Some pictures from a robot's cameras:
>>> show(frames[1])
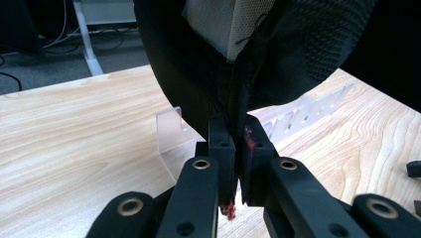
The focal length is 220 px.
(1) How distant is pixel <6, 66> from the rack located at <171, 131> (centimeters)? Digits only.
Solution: 165.6
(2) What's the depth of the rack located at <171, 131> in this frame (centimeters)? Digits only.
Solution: 24.7
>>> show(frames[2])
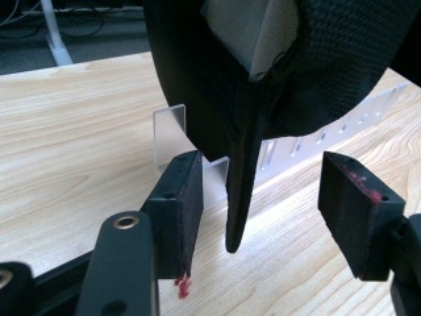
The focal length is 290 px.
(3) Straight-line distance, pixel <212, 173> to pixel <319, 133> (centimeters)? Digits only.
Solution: 13.1
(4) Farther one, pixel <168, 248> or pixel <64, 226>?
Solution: pixel <64, 226>
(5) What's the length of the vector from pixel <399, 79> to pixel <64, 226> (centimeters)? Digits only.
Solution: 53.7
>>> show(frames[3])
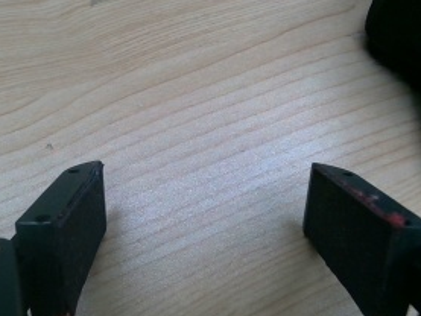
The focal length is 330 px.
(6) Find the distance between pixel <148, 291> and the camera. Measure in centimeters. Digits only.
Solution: 9.8
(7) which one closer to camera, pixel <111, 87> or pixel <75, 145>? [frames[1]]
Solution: pixel <75, 145>
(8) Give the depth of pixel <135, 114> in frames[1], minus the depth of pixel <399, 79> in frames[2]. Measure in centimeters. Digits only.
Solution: -16.4
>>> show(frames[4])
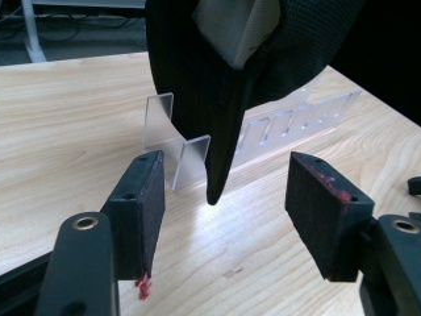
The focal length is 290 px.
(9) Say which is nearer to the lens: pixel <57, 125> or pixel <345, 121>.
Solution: pixel <57, 125>
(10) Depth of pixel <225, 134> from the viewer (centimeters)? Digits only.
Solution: 17.0
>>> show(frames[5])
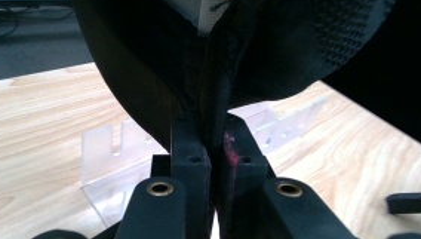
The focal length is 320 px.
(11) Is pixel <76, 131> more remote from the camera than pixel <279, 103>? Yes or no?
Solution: No.
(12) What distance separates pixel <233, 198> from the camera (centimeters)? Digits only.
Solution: 8.2
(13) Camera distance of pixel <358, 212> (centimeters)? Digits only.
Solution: 37.4
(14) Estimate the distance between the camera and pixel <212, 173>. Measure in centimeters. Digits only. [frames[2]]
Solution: 20.9
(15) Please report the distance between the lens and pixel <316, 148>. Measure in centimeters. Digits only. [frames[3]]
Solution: 13.0
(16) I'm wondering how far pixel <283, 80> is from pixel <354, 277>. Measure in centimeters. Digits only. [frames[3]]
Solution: 9.2
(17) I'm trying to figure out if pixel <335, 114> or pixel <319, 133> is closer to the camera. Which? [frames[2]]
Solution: pixel <335, 114>
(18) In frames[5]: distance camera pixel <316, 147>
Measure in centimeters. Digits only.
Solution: 44.6
